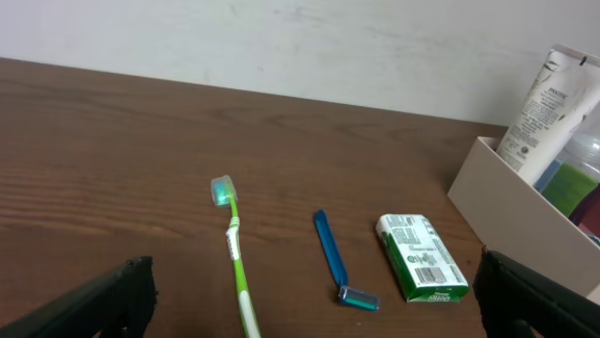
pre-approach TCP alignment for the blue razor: 1 inch right, 6 inches down
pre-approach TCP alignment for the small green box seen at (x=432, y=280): 4 inches right, 6 inches down
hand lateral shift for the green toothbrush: 3 inches left
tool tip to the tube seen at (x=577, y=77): 14 inches
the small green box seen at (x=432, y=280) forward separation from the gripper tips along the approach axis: 5 inches
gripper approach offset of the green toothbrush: 9 inches
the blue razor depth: 11 inches
